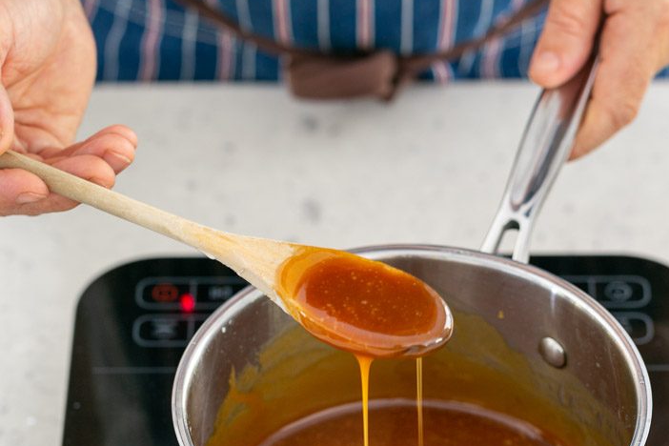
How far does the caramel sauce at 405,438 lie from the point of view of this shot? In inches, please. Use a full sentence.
The distance from the camera to the caramel sauce at 405,438 is 33.3 in.
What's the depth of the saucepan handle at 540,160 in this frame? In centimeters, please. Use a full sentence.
The distance from the camera to the saucepan handle at 540,160 is 82.2 cm.
